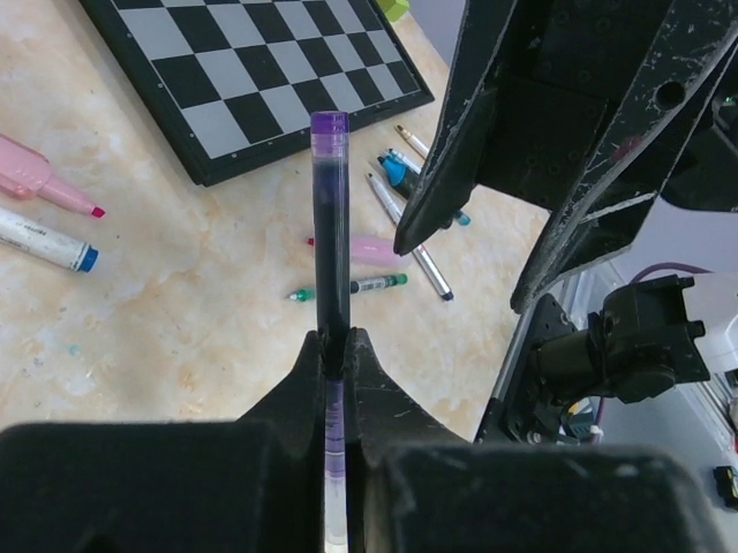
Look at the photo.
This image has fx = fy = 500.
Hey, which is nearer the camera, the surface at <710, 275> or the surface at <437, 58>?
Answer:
The surface at <710, 275>.
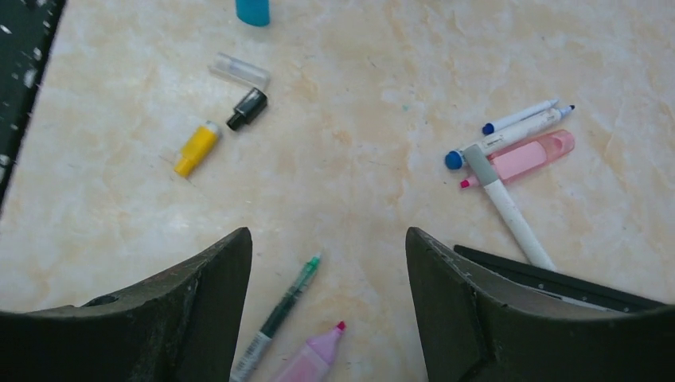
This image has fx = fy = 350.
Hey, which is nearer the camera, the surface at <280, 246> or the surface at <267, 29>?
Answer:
The surface at <280, 246>.
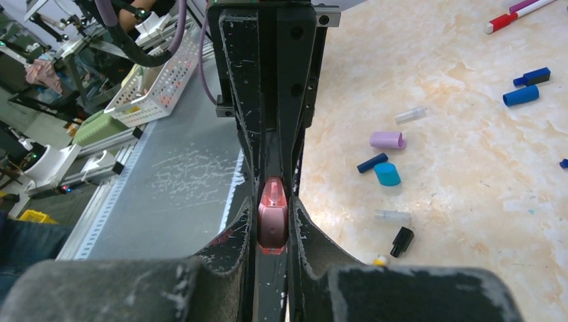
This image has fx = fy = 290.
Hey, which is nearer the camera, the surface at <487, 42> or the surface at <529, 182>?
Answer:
The surface at <529, 182>.
